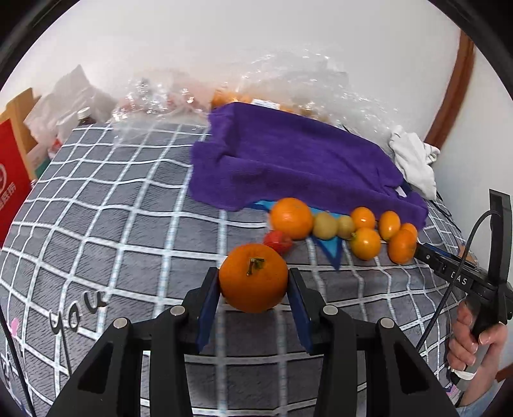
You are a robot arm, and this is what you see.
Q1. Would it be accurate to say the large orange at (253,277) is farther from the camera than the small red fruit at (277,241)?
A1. no

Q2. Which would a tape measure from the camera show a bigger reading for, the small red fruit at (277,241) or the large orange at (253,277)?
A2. the small red fruit

